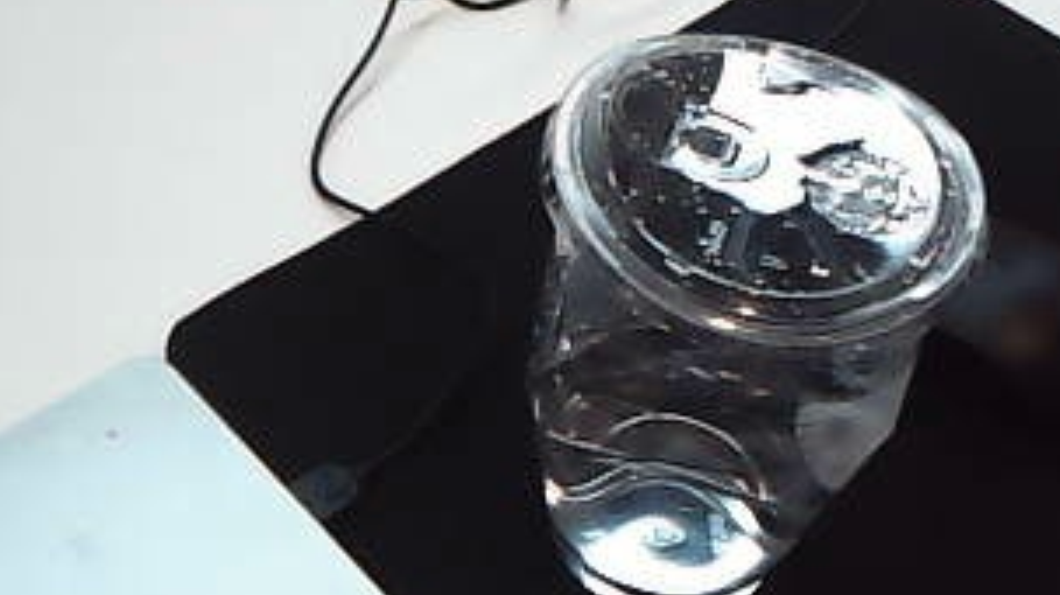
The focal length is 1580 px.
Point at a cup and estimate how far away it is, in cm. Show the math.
Location: (764, 208)
Endpoints: (540, 313), (917, 342)
Size in pixels = sqrt((917 - 540)^2 + (342 - 313)^2) = 378 px
Real size: about 8.6 cm
Distance = focal length * real size / size in pixels = 1580 * 8.6 / 378 = 35.9 cm
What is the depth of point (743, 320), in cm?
33.1
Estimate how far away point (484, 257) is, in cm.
51.8
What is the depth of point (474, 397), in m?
0.48
